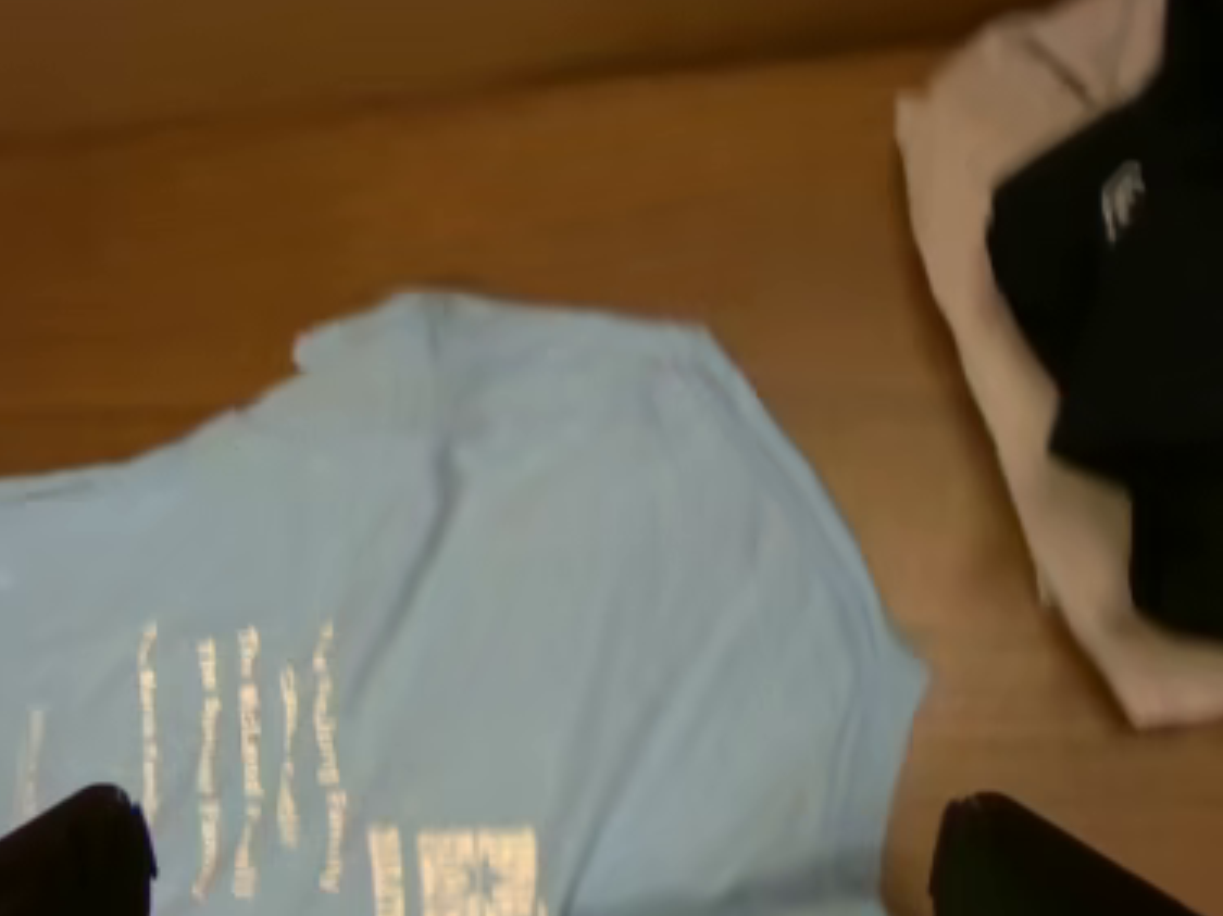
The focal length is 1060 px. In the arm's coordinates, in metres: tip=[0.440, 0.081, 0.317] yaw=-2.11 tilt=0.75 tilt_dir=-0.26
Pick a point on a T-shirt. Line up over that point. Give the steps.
T-shirt: pixel (477, 673)
Spot straight below the gripper: (749, 790)
Gap right in the image ≈ -0.108 m
Gap up in the image ≈ 0.045 m
Image right, in the arm's axes = (cos(yaw), sin(yaw)) = (cos(-2.11), sin(-2.11)) = (-0.513, -0.858)
Image up, in the arm's axes = (-sin(yaw), cos(yaw)) = (0.858, -0.513)
Move = gap right · image right + gap up · image up = -0.108 · (-0.513, -0.858) + 0.045 · (0.858, -0.513) = (0.094, 0.070) m
New position = tip + move = (0.440, 0.081) + (0.094, 0.070) = (0.534, 0.151) m
Distance to move = √(0.094² + 0.070²) = 0.117 m
Lined up already (within 0.02 m)? 0.117 ≥ 0.02, so no
